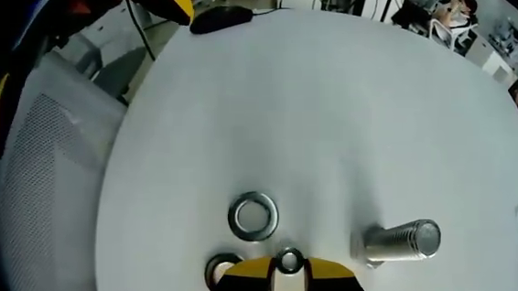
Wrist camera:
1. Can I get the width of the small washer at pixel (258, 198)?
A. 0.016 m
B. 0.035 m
B
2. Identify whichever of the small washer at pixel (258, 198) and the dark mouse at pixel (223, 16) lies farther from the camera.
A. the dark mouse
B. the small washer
A
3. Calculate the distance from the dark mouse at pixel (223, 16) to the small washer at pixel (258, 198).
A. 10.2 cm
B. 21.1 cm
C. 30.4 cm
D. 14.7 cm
C
